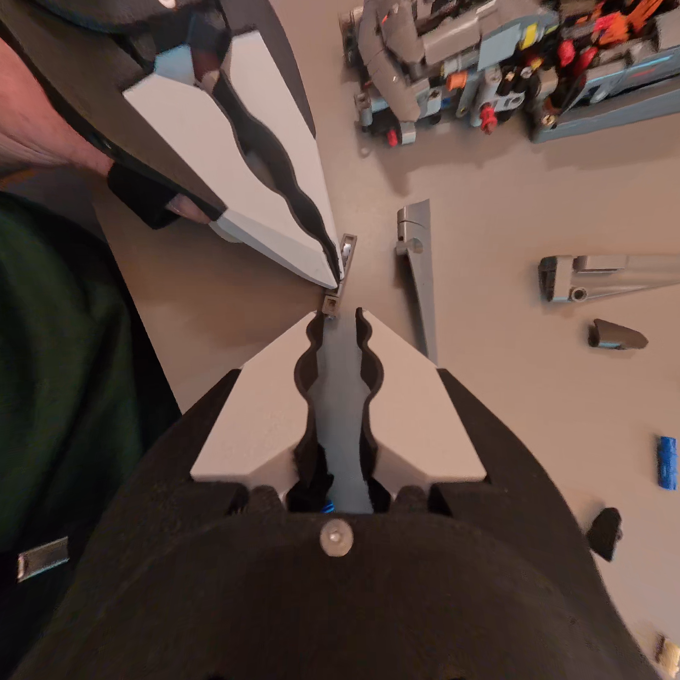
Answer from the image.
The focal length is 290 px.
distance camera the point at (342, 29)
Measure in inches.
6.5 inches
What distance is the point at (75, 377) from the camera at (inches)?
5.3 inches
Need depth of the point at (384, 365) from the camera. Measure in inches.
3.8 inches
